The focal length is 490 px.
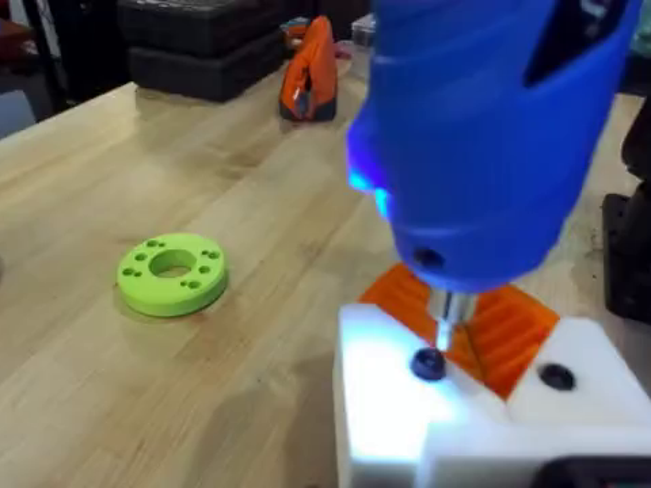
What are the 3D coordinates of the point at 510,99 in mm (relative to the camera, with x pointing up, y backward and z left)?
(28, -97, -36)

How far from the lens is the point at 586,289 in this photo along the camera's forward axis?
17.25 inches

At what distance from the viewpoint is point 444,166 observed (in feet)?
0.35

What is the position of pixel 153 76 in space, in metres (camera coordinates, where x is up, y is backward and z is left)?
(0.253, -0.744, 0.259)

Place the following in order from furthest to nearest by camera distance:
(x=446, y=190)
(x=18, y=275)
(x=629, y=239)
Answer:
1. (x=629, y=239)
2. (x=18, y=275)
3. (x=446, y=190)

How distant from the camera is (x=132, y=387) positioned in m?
0.33

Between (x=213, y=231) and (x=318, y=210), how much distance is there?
0.361ft

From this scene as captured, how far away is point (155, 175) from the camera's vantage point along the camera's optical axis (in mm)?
560

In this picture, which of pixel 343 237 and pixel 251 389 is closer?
pixel 251 389

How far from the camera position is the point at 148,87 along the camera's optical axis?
0.76m

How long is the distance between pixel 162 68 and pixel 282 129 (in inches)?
8.60

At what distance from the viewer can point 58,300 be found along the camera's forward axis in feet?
1.29

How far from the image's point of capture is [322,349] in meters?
0.37

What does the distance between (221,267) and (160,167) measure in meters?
0.23

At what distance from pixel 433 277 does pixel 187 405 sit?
0.814ft

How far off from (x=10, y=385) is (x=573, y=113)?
36.8cm

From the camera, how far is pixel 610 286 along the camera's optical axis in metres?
0.43

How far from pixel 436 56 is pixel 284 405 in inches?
10.81

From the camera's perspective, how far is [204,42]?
68.8 cm

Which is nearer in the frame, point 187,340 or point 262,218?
point 187,340

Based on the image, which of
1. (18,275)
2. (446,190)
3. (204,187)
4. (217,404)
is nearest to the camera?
(446,190)

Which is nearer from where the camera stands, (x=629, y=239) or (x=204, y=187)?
(x=629, y=239)

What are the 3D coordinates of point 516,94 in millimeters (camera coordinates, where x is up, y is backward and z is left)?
(29, -97, -37)
